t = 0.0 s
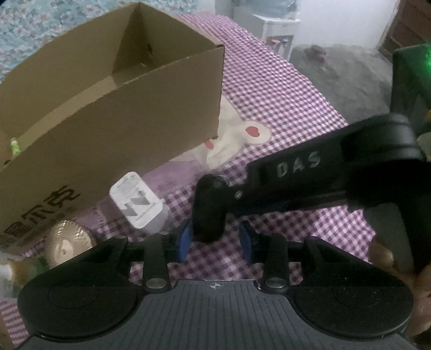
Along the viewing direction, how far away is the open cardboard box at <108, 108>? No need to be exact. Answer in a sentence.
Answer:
Seen from the camera, the open cardboard box at <108, 108> lies at a depth of 10 cm.
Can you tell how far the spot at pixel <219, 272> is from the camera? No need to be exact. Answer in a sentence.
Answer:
Measured from the camera, the spot at pixel <219, 272> is 16 cm away.
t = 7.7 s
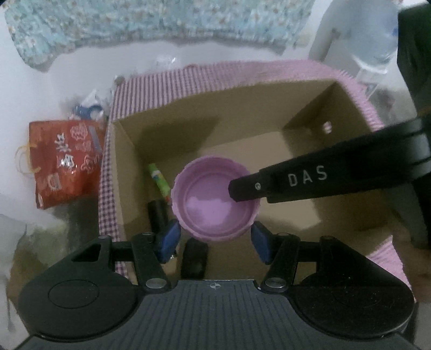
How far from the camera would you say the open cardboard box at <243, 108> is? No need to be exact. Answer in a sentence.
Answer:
The open cardboard box at <243, 108> appears at a camera distance of 24 cm.
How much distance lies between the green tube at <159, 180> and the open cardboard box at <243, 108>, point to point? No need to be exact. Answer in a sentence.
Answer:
From the green tube at <159, 180> to the open cardboard box at <243, 108> it is 15 cm.
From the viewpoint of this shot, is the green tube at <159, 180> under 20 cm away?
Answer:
no
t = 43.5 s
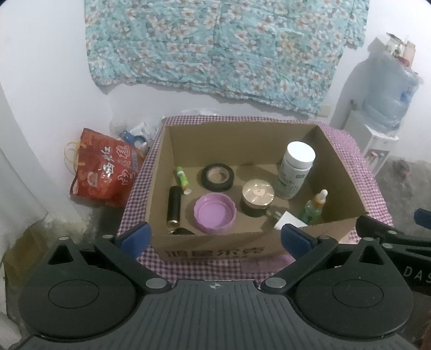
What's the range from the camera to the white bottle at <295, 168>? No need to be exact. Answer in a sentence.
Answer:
The camera is separated from the white bottle at <295, 168> by 31 cm.
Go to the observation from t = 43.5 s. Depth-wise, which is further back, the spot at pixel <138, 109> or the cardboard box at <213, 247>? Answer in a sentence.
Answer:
Looking at the spot at pixel <138, 109> and the cardboard box at <213, 247>, the one further back is the spot at pixel <138, 109>.
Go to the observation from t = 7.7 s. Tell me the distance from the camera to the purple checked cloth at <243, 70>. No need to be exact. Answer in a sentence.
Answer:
The purple checked cloth at <243, 70> has a depth from the camera of 37 cm.
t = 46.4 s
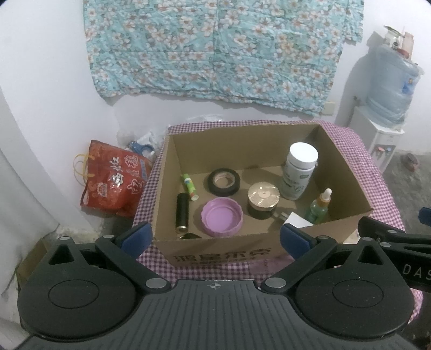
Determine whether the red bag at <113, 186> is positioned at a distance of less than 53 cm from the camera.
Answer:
no
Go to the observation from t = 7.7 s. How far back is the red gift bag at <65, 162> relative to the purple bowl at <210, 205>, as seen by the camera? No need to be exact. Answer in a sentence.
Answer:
From the camera, the red gift bag at <65, 162> is more distant than the purple bowl at <210, 205> by 35 cm.
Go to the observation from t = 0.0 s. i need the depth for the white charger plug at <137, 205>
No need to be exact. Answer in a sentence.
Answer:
By my estimate, the white charger plug at <137, 205> is 14 cm from the camera.
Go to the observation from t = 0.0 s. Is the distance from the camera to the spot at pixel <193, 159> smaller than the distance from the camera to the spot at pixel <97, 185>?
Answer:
no
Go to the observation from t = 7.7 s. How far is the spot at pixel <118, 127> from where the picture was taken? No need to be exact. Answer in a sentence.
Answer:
The z-distance from the camera to the spot at pixel <118, 127> is 20 cm.
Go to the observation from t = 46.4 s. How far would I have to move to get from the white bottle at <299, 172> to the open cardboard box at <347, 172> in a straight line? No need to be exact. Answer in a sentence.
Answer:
The white bottle at <299, 172> and the open cardboard box at <347, 172> are 8 cm apart.
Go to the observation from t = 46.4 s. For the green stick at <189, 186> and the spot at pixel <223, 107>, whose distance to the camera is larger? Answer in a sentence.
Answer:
Measured from the camera, the farther of the green stick at <189, 186> and the spot at pixel <223, 107> is the spot at pixel <223, 107>.
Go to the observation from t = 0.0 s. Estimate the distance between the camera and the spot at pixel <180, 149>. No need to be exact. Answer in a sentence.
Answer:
From the lens, the spot at pixel <180, 149> is about 20 cm away.
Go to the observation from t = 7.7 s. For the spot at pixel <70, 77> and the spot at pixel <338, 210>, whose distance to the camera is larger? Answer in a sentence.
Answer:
Between the spot at pixel <70, 77> and the spot at pixel <338, 210>, the object deeper in the scene is the spot at pixel <70, 77>.
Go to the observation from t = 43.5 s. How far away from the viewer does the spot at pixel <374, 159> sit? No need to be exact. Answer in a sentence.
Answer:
The camera is separated from the spot at pixel <374, 159> by 90 cm.
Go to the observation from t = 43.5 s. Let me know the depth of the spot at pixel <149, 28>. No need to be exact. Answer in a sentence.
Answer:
The z-distance from the camera to the spot at pixel <149, 28> is 67 cm.
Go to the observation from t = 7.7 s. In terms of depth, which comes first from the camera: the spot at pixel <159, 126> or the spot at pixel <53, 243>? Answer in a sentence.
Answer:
Depth-wise, of the spot at pixel <159, 126> and the spot at pixel <53, 243>, the nearer is the spot at pixel <159, 126>.
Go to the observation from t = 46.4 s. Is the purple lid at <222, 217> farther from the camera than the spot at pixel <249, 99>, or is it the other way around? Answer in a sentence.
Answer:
Of the pair the purple lid at <222, 217> and the spot at pixel <249, 99>, the one farther out is the spot at pixel <249, 99>.
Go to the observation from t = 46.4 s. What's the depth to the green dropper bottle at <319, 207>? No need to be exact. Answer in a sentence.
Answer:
The green dropper bottle at <319, 207> lies at roughly 29 cm from the camera.
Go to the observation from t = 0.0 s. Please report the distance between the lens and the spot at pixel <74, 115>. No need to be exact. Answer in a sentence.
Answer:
The spot at pixel <74, 115> lies at roughly 9 cm from the camera.
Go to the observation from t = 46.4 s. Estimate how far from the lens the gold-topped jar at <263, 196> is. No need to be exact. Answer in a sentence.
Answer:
The distance between the lens and the gold-topped jar at <263, 196> is 34 cm.
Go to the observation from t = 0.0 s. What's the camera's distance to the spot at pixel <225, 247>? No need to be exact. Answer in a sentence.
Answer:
The camera is separated from the spot at pixel <225, 247> by 17 cm.
